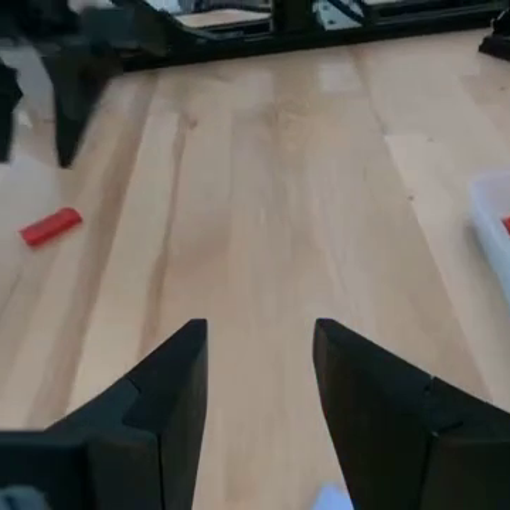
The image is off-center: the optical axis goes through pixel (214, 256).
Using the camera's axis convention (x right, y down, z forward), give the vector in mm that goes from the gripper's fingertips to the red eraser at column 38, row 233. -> (-157, -39, 270)
